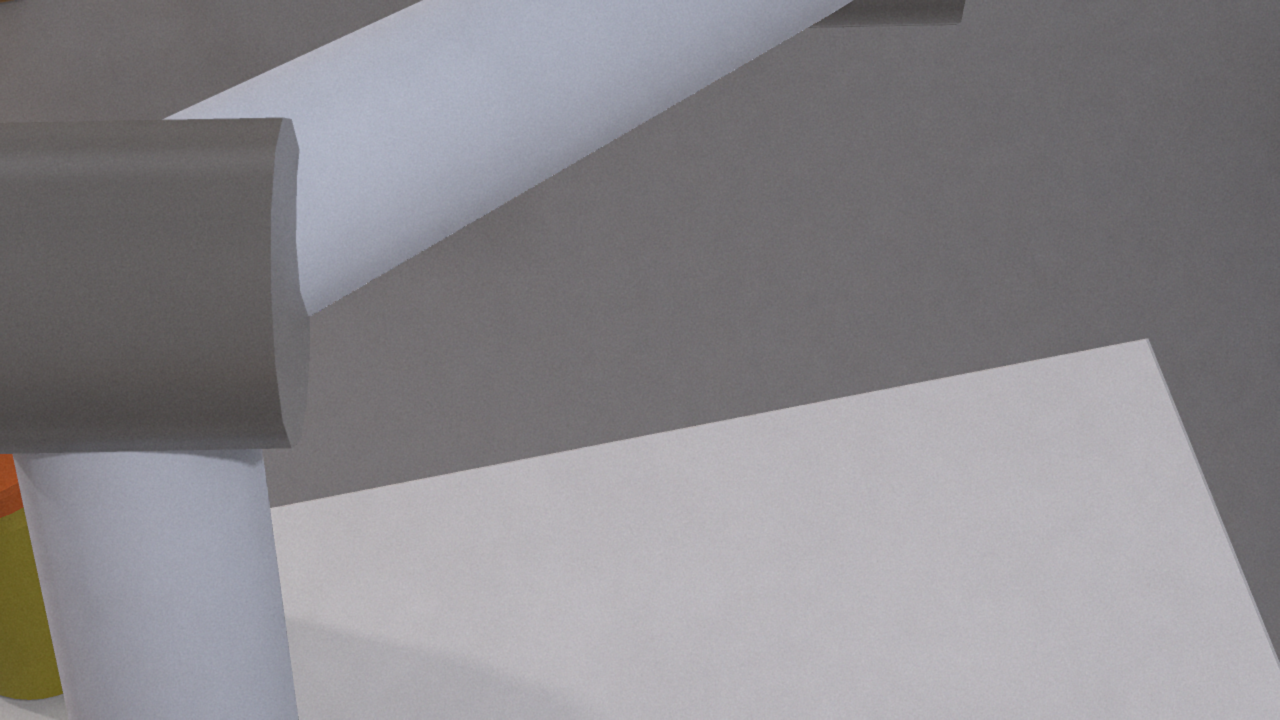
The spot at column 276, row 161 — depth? 57.2 centimetres
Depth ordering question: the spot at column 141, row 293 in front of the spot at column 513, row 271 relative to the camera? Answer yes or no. yes
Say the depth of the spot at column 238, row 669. 64.2 centimetres
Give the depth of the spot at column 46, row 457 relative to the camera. 59.6 centimetres
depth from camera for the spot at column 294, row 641 121.3 centimetres
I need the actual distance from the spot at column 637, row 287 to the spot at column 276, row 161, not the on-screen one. 169.2 centimetres
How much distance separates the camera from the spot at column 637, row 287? 226.3 centimetres
